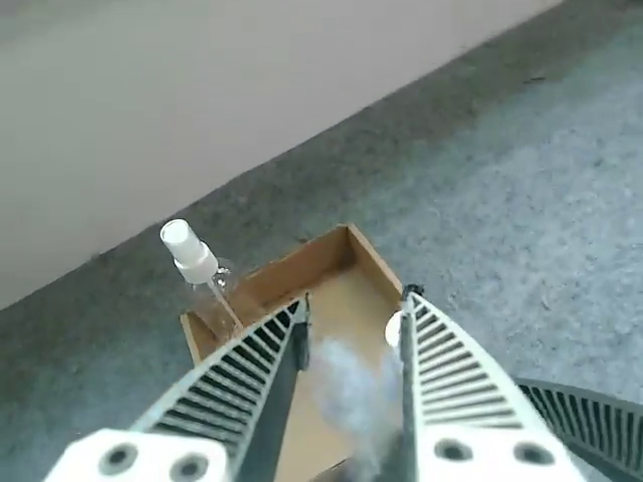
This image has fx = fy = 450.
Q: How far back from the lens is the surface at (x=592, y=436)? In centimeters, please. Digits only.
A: 14.5
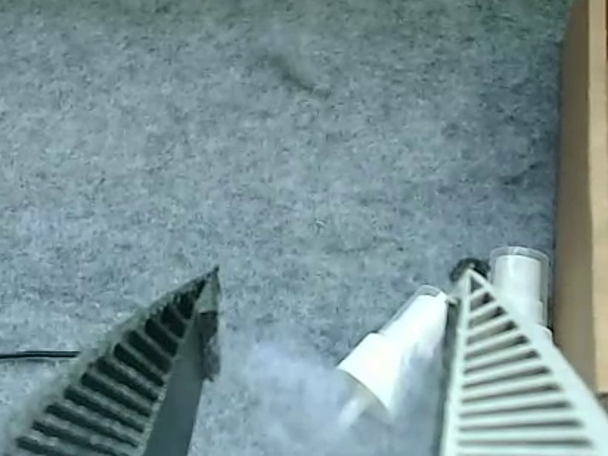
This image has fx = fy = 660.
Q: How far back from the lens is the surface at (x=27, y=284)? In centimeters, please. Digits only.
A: 24.0
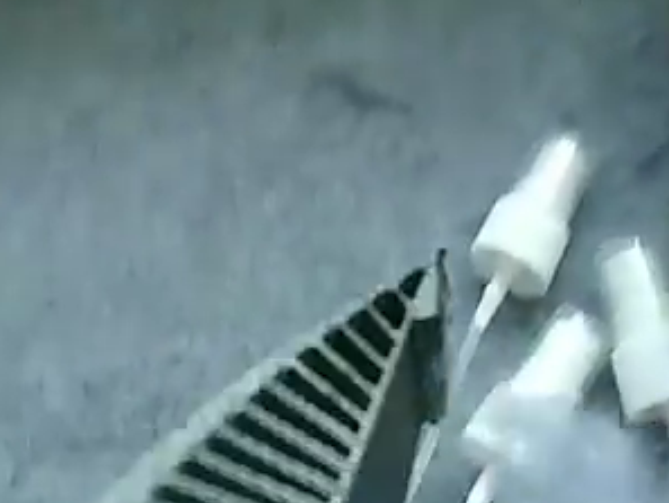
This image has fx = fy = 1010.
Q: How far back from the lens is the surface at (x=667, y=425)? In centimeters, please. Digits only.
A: 24.1
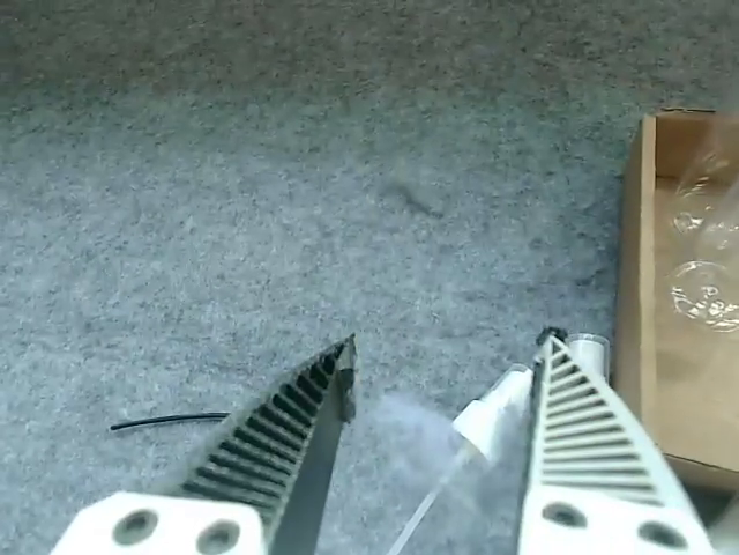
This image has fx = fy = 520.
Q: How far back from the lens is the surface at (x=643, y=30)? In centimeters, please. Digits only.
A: 32.0
